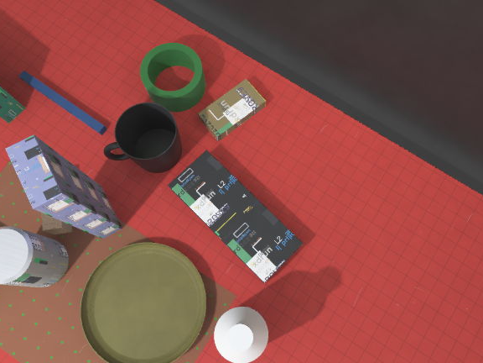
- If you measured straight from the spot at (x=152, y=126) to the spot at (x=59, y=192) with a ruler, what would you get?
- 25.9 cm
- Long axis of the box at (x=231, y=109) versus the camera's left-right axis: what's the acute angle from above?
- 39°
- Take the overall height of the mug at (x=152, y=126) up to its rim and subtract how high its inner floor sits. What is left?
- 7.7 cm
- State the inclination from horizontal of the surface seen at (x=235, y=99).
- 0°
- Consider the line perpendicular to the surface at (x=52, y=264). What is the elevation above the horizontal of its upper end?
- 0°
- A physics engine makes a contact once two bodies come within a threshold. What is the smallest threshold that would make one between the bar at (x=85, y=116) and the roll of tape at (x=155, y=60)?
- 8.9 cm
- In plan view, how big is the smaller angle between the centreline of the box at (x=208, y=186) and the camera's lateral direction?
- 46°
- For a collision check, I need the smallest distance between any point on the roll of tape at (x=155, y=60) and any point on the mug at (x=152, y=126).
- 2.8 cm
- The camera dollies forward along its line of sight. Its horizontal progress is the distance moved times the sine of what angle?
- 17°
